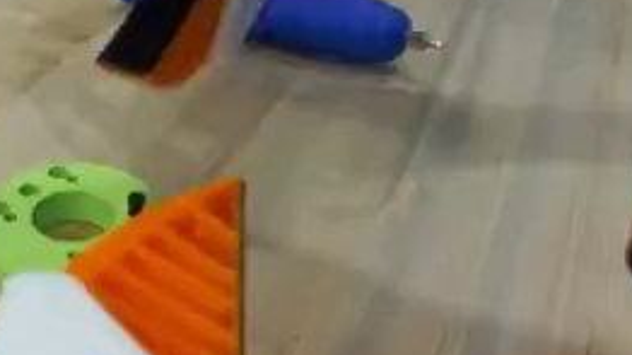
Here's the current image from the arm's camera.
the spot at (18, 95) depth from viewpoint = 51.1 cm
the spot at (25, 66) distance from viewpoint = 54.0 cm
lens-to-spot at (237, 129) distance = 51.6 cm
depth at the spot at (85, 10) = 61.3 cm
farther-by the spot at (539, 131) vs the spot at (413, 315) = 15.1 cm
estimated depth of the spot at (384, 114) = 55.2 cm
